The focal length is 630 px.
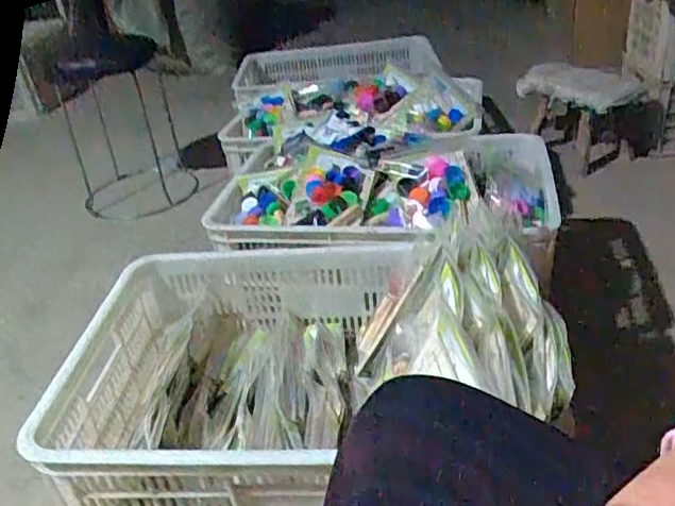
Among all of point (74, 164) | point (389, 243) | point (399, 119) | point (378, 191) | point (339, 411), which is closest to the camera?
point (339, 411)

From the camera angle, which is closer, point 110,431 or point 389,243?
point 110,431

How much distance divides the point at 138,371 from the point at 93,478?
264 mm

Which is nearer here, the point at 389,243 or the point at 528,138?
the point at 389,243

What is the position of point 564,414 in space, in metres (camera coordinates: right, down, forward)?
(0.212, 0.150, 0.587)

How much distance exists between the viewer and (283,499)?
693mm

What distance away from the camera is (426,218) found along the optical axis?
3.264 feet

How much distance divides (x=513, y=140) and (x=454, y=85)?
10.95 inches

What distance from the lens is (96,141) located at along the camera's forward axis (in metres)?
1.744

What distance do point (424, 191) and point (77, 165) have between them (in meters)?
1.063

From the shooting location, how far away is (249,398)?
2.858ft

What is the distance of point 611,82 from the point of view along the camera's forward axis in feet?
5.655

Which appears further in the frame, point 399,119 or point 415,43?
point 415,43

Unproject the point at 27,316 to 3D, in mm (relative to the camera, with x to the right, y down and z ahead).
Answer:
(-685, 140, 1391)

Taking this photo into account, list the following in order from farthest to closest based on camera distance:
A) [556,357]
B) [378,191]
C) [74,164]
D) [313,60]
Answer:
1. [313,60]
2. [74,164]
3. [378,191]
4. [556,357]

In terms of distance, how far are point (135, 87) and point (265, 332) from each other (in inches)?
40.86

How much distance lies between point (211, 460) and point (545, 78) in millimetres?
1615

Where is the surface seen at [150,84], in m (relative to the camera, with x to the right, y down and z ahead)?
(-0.523, -0.471, 1.763)

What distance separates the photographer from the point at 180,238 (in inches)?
67.89

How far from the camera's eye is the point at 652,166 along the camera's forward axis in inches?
69.32

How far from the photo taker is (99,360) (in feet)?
2.827

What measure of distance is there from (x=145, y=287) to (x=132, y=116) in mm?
932

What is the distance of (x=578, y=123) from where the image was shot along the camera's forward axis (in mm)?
1657
